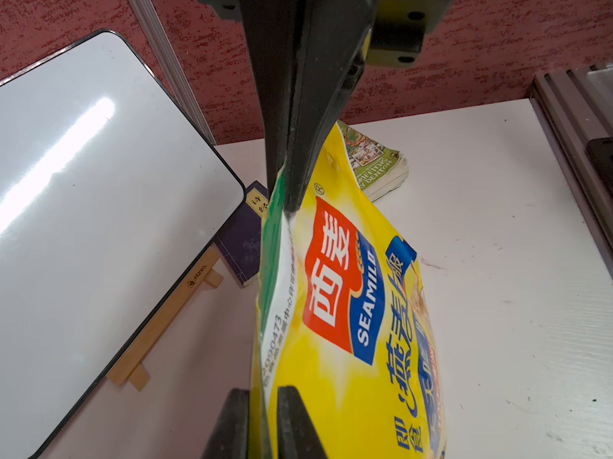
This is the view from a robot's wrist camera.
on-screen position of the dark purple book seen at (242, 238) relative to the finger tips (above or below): Above.
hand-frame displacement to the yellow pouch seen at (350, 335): 1.6 inches right / 0.9 inches down / 1.9 inches forward.
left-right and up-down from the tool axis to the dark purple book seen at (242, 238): 1.4 inches left / 6.3 inches down.
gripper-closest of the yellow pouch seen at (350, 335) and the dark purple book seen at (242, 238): The yellow pouch.
